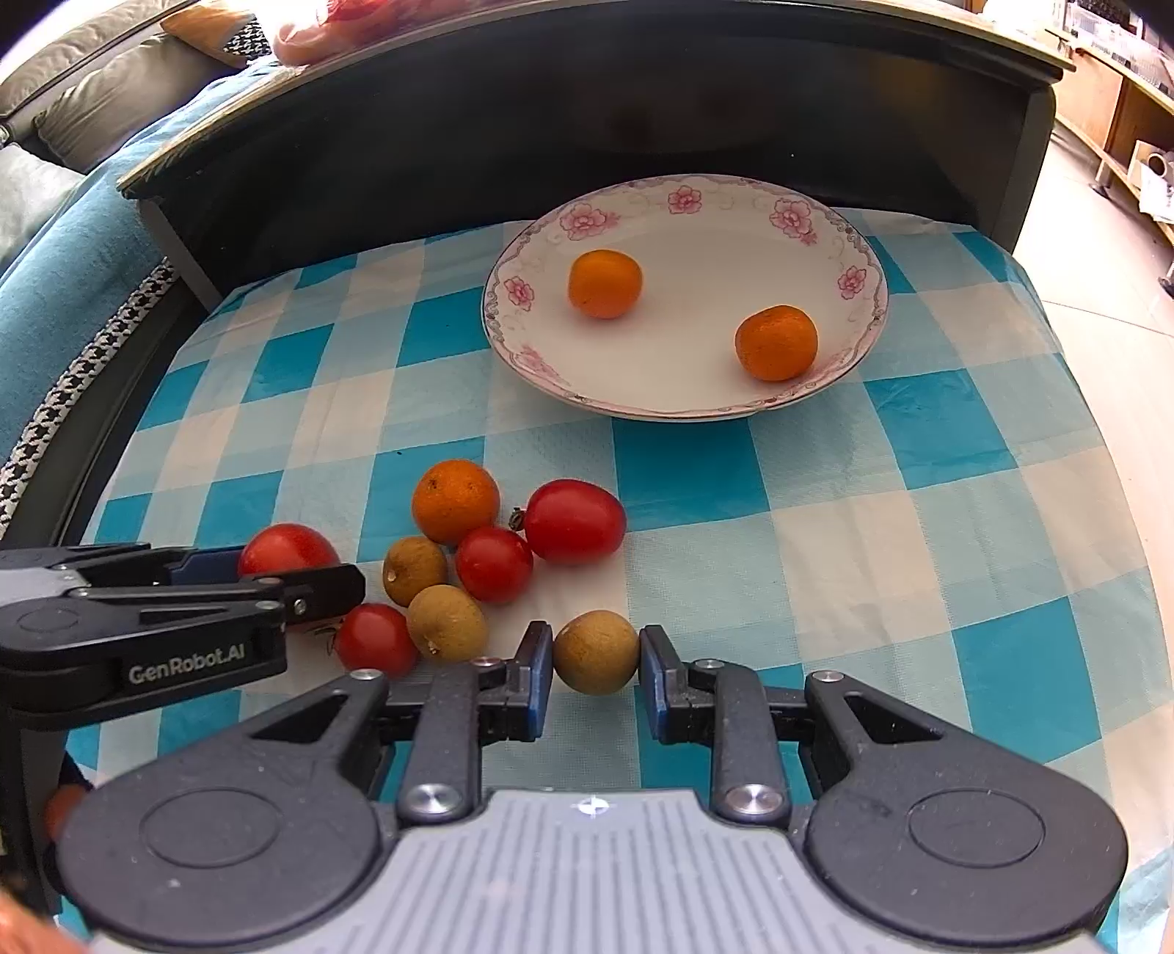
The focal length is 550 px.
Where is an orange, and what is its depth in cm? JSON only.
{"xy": [456, 502], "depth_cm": 19.1}
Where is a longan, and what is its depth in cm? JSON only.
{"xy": [596, 652], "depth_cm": 13.1}
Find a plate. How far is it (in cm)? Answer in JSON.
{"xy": [863, 294], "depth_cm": 20.3}
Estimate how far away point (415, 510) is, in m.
0.198
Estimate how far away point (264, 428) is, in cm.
26.6
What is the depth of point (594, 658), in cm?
13.1
